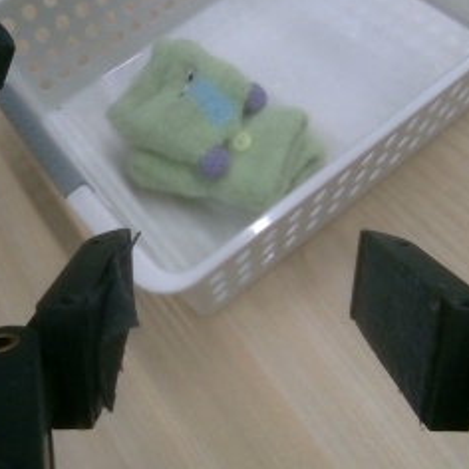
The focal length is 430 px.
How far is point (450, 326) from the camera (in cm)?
6.9
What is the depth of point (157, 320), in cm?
23.8
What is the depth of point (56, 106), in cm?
30.7
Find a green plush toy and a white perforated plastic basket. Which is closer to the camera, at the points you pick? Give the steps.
Green plush toy: at (227, 148), depth ≈ 23.4 cm
White perforated plastic basket: at (384, 60), depth ≈ 28.4 cm
Depths: 23.4 < 28.4
Closer: green plush toy
